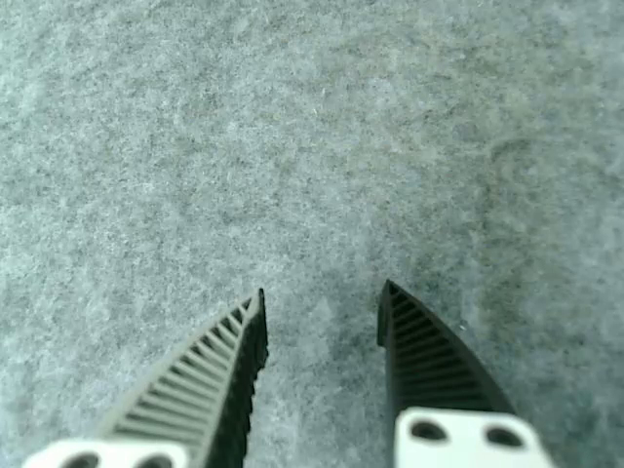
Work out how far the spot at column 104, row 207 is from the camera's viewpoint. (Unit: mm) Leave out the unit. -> 163
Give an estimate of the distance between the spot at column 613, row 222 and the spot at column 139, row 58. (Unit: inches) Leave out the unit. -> 7.0
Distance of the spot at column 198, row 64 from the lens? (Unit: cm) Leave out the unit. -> 17.1
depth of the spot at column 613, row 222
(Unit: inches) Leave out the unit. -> 5.1
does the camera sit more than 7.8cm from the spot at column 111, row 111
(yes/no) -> yes
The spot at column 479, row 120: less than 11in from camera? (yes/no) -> yes
